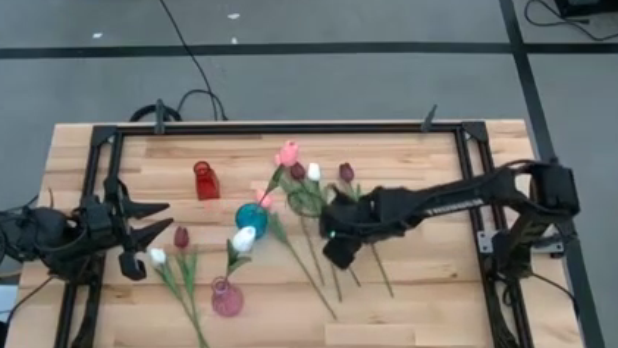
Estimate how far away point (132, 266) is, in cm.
76.6
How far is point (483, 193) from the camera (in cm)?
69.7
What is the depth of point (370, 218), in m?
0.850
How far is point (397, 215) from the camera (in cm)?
77.2
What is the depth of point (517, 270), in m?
0.914
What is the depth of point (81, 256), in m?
0.805
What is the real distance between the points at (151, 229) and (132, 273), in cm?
8.2
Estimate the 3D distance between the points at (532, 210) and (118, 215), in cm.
66.6
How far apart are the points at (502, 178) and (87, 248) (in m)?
0.677
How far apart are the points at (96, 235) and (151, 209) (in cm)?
10.9
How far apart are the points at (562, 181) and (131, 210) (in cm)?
69.3
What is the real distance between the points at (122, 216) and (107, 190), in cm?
5.3
